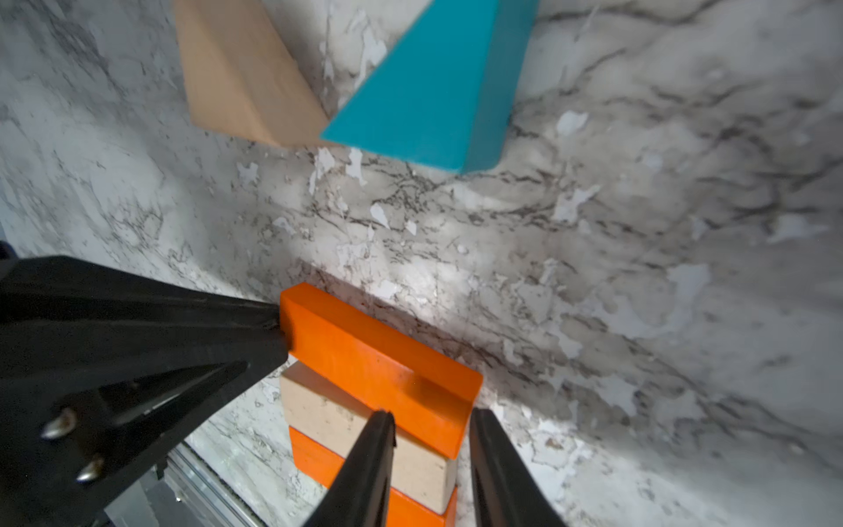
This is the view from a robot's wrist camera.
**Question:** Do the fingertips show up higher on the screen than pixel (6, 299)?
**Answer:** No.

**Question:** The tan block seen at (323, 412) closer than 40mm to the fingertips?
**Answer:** no

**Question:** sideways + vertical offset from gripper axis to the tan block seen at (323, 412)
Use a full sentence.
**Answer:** To center the tan block seen at (323, 412) on the tool axis, the gripper moves 46mm to the left and 29mm down.

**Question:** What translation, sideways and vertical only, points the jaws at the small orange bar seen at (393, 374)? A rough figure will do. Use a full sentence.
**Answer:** The gripper is lined up with the small orange bar seen at (393, 374) once it moves 11mm to the left and 8mm up.

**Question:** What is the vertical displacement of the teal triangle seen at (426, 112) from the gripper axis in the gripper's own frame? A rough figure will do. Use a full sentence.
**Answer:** In the end effector frame, the vertical misalignment between the approach axis and the teal triangle seen at (426, 112) is 86mm up.

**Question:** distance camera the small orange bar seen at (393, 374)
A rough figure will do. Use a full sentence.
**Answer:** The small orange bar seen at (393, 374) sits 104mm from the camera.

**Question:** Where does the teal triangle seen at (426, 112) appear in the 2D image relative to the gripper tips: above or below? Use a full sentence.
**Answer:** In the 2D image, the teal triangle seen at (426, 112) is above the gripper tips.

